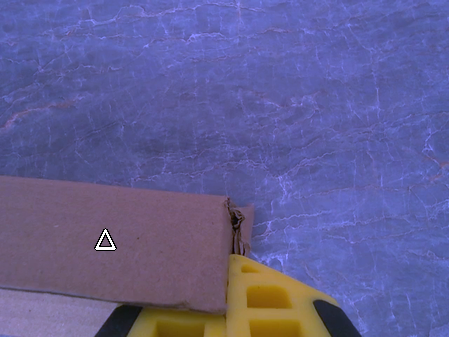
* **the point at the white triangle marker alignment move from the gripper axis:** 35 millimeters to the left, 20 millimeters up
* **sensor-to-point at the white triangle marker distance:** 77 millimeters
